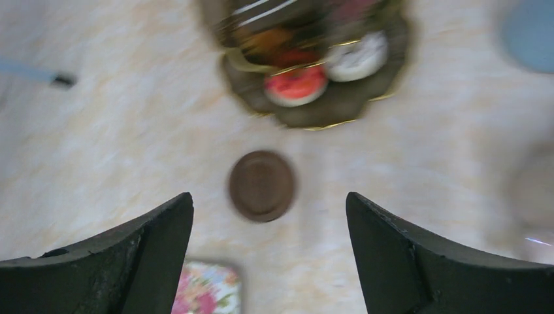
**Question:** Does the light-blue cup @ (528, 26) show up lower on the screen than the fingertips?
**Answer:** No.

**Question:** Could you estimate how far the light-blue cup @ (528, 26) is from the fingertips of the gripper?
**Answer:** 33.9 centimetres.

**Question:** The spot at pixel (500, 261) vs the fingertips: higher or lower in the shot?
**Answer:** Lower.

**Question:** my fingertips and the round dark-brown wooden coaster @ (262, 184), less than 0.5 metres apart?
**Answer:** Yes.

